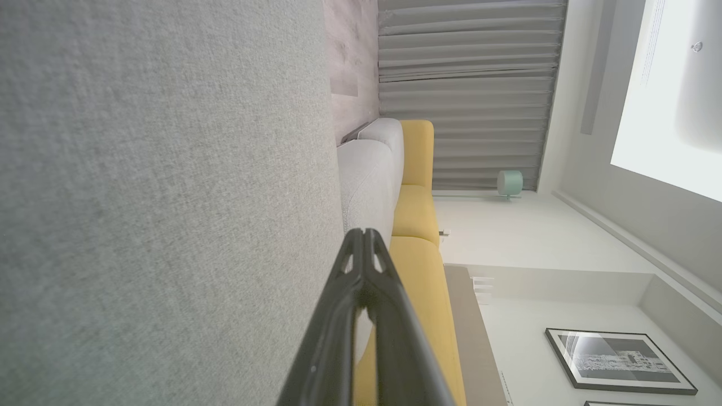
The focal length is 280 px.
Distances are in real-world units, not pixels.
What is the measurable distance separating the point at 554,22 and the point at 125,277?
160.86 inches

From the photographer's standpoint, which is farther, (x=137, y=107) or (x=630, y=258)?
(x=630, y=258)

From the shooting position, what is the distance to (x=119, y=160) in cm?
10.0

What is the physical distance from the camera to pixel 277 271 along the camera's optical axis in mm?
208

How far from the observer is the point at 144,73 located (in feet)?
0.348

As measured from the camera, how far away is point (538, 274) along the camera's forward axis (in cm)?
197.4

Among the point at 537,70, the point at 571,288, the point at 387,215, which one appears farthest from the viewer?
the point at 537,70

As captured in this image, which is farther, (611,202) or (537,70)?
(537,70)

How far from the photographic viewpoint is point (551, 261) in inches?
80.55

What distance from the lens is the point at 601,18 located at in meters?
2.624

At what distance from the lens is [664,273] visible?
182.6 cm

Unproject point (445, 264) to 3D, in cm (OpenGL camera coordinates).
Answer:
(62.2, -35.5, -205.4)

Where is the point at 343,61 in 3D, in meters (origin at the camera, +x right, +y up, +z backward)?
(-0.118, 1.005, -1.767)

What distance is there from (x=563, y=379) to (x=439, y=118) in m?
2.869

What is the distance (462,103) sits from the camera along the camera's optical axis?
329.0 cm

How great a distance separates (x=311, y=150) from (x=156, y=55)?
0.167 metres

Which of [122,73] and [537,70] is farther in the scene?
[537,70]

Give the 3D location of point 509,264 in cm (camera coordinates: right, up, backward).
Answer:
(109.5, -35.3, -203.2)

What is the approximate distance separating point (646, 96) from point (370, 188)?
2753mm

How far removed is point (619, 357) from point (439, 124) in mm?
2778

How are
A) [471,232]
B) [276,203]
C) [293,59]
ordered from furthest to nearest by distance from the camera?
[471,232]
[293,59]
[276,203]

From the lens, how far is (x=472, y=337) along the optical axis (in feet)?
4.476

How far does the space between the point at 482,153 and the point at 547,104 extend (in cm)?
88.4
